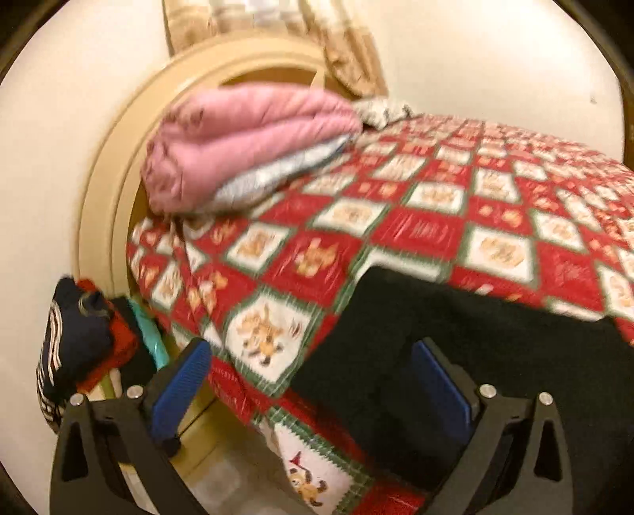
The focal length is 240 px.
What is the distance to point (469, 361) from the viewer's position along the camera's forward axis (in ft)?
0.423

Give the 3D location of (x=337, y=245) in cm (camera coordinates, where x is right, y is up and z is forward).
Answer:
(3.1, 2.8, 26.9)

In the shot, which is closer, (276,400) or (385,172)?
(276,400)

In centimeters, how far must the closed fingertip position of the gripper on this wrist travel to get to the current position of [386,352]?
6.0

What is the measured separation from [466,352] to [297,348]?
0.135 metres

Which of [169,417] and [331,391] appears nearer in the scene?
[169,417]

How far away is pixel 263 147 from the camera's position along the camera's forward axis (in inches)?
15.88

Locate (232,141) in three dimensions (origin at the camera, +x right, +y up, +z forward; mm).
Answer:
(-137, 227, 369)

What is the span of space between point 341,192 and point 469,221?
20.4 centimetres

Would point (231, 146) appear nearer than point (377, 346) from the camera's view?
No

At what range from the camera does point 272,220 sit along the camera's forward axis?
35.5 cm

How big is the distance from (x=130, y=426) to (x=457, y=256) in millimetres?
266

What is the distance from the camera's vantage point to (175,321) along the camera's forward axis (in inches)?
11.39

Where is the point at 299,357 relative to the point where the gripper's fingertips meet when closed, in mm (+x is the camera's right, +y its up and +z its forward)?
(-8, -38, 60)

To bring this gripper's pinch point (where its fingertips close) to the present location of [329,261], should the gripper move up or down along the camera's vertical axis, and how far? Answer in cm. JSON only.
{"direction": "up", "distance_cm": 4.4}

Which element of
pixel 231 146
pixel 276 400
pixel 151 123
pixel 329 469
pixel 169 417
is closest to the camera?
pixel 169 417

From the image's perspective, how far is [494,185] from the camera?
0.308 m

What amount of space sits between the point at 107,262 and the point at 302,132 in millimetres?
642

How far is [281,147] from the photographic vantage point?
17.11 inches

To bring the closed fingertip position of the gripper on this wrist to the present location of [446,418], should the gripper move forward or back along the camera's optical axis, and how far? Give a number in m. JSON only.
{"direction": "back", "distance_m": 0.065}

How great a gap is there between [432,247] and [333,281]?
0.110 m

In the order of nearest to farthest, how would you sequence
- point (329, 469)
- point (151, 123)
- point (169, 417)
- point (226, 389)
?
point (169, 417) < point (329, 469) < point (226, 389) < point (151, 123)

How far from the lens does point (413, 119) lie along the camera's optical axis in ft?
3.122

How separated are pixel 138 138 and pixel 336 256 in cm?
68.0

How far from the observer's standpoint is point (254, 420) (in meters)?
0.176

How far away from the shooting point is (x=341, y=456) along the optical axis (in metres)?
0.124

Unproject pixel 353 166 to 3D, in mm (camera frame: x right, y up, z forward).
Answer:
(93, 221, 481)
